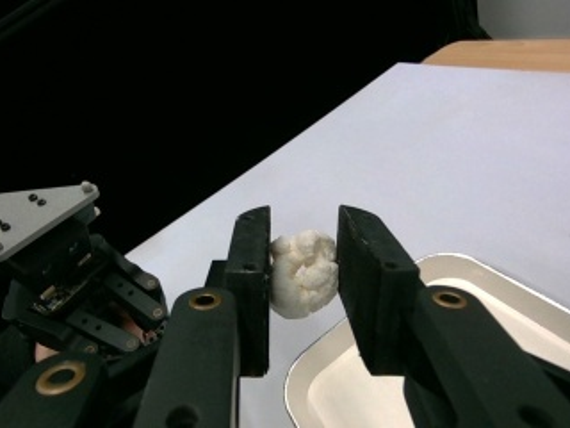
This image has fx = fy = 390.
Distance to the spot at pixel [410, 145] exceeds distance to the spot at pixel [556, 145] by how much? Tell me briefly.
by 10.1 cm
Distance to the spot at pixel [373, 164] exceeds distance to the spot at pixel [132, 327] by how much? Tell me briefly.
by 18.6 cm
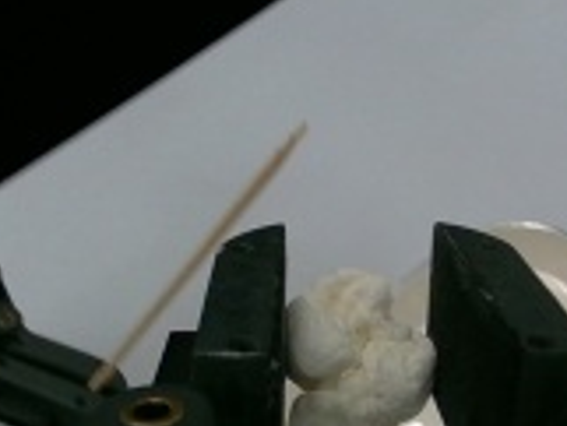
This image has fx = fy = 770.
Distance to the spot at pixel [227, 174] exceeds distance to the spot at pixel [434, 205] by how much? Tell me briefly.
by 9.3 cm
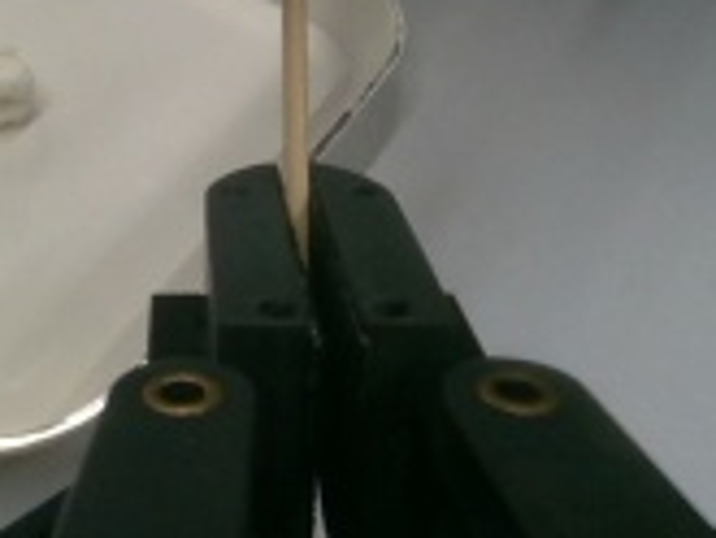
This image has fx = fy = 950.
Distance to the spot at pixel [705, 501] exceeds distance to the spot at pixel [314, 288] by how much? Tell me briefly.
by 8.7 cm
